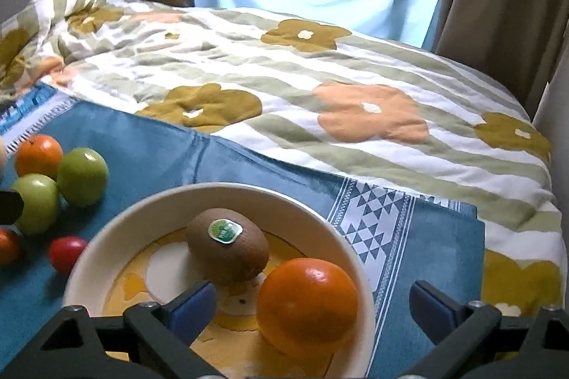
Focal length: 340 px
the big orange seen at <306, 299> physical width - 0.058 m
